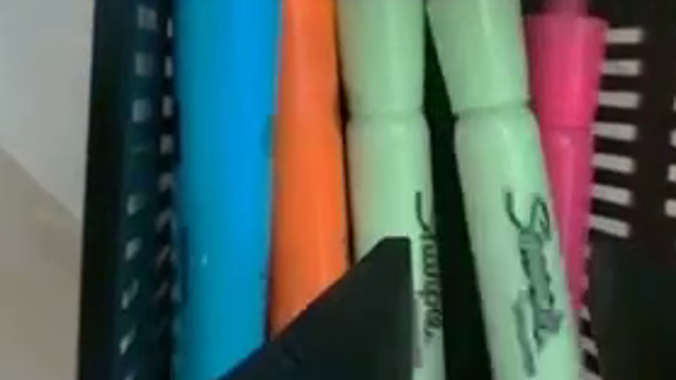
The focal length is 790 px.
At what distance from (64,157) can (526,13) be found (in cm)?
9.6

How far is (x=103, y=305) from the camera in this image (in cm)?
11.5

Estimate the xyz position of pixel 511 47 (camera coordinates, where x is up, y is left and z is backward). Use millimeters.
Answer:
(26, -32, -143)

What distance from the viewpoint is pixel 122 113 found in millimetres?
110

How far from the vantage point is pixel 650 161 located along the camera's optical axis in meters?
0.156

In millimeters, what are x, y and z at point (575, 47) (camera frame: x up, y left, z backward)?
(28, -47, -150)

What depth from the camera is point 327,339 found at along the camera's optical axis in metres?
0.076

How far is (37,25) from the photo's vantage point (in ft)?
0.515

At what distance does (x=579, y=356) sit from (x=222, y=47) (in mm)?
89

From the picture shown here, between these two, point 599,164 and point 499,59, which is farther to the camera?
point 599,164

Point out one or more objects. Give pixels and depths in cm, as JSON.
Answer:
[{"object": "black tray", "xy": [154, 52], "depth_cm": 12.3}]

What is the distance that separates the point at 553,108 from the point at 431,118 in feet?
0.080

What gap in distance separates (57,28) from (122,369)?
0.072 m

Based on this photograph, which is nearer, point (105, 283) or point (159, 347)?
point (105, 283)

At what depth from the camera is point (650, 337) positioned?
8.1cm

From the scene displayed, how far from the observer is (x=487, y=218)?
14.7 cm

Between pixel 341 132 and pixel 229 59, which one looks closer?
pixel 229 59

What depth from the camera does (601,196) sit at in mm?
169
